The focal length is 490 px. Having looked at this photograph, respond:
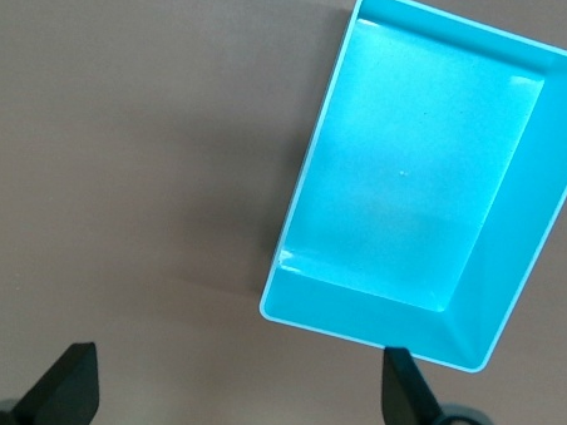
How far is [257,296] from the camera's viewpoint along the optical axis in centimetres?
59.2

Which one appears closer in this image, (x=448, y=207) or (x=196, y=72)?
(x=196, y=72)

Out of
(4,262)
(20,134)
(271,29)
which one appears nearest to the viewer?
(271,29)

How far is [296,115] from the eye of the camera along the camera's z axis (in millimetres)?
522

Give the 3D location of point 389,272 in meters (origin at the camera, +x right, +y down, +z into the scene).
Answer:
(0.126, 0.071, 0.586)

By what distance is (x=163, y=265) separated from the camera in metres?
0.577

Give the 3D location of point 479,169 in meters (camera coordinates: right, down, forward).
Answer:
(0.220, -0.048, 0.545)

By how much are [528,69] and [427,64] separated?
10.8 centimetres

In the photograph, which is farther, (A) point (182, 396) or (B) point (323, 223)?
(A) point (182, 396)

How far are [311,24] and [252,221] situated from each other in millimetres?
225

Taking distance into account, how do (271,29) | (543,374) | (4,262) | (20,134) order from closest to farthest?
(271,29) → (20,134) → (4,262) → (543,374)

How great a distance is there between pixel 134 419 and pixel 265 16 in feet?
1.741

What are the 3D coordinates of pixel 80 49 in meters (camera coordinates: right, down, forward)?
(-0.214, -0.172, 0.497)

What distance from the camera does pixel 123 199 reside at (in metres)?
0.551

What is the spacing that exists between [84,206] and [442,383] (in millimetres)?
493

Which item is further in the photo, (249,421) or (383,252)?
(249,421)

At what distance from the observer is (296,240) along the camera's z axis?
572 millimetres

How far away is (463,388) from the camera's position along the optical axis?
638 mm

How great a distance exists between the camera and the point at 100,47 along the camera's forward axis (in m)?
0.496

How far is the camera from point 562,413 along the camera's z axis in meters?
0.653

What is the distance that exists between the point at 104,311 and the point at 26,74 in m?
0.290

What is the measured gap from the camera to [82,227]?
562 mm

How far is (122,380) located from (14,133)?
332 millimetres
